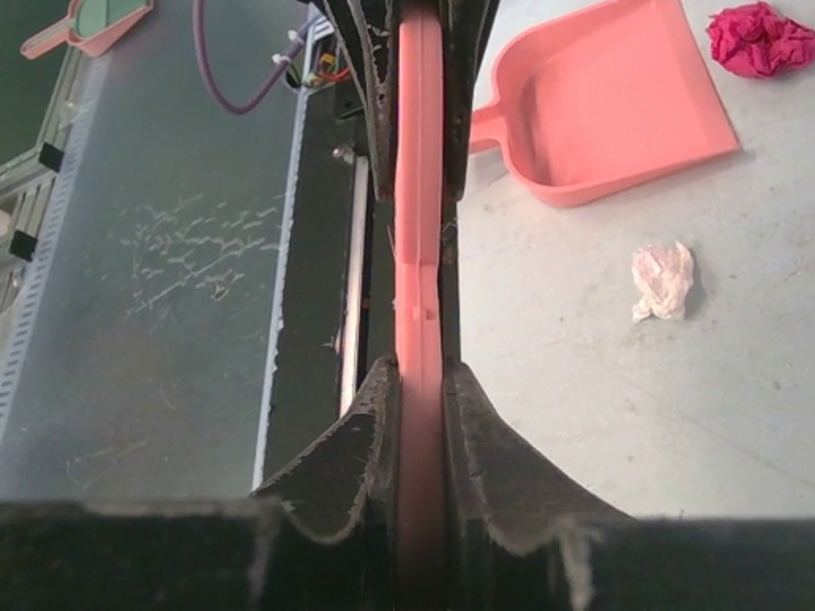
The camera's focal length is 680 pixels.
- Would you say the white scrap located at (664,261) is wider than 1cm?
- yes
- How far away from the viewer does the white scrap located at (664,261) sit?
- 36.2cm
